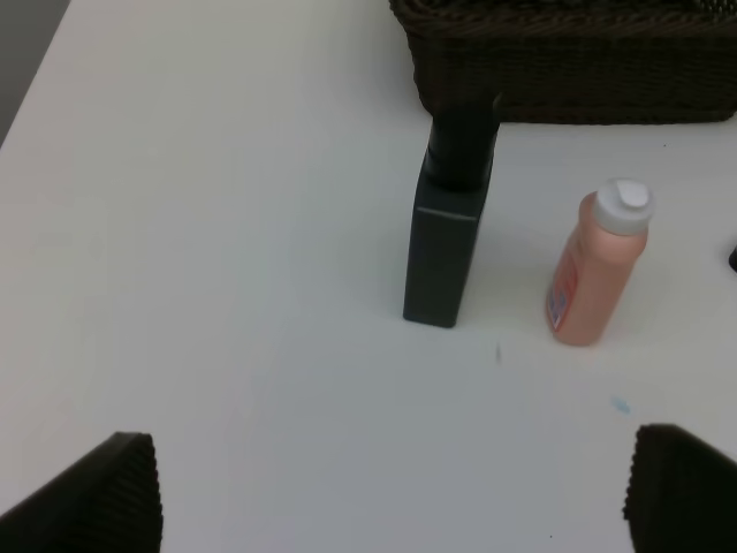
Which has the lower depth value, the pump bottle near (443, 247) or the white table near (232, 230)?
The pump bottle
Which has the lower depth value, the pink bottle near (593, 271) or the dark basket near (576, 59)?
The pink bottle
Which has the lower depth value, point (489, 240) or point (463, 444)?
Point (463, 444)
Which has the lower depth value, point (297, 501) or point (80, 192)?
Point (297, 501)
Which has the lower depth value, point (415, 80) or point (363, 301)?
Point (363, 301)
Find the distance between point (160, 69) and the camera.
57.2cm
Between the pump bottle near (443, 247) and the pink bottle near (593, 271), what's the distance?
8.2cm
